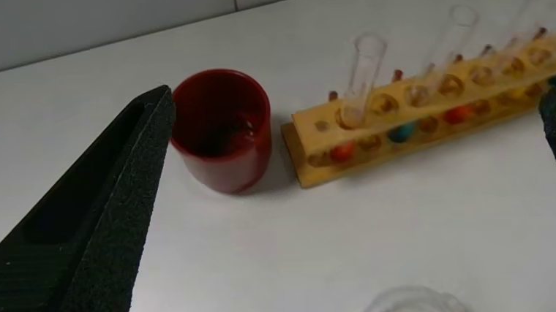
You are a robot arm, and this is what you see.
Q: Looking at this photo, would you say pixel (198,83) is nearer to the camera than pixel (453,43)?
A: yes
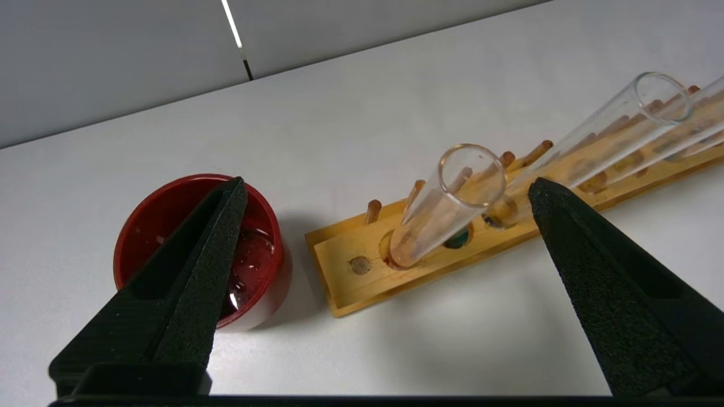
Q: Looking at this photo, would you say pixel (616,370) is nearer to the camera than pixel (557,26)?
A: yes
